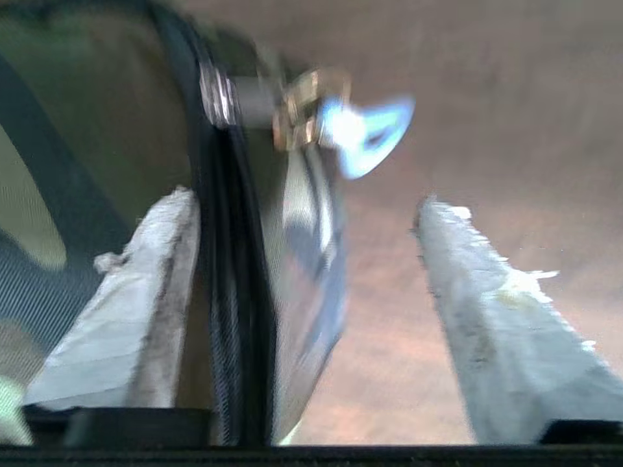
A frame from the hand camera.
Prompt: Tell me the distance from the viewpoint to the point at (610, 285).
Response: 258 millimeters.

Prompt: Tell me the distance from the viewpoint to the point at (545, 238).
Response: 262 millimeters.

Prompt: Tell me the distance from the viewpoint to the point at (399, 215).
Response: 279 millimeters.

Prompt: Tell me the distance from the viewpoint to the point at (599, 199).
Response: 252 millimeters.

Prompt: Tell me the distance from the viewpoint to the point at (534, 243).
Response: 264 millimeters.

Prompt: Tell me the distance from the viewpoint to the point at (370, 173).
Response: 279 millimeters.

